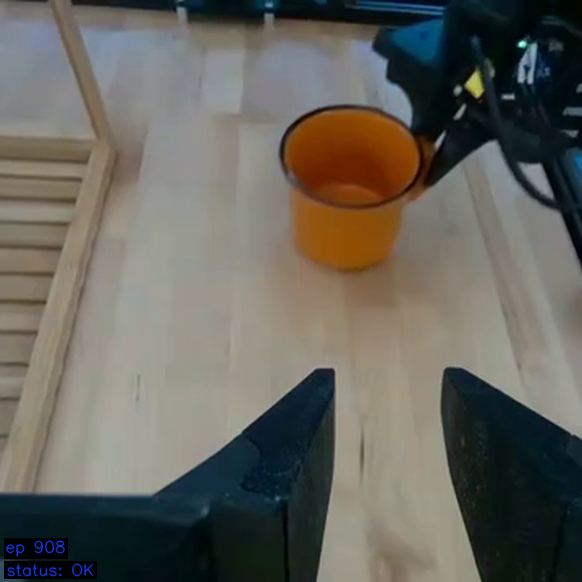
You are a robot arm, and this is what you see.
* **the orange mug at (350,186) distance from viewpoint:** 19.1 inches.
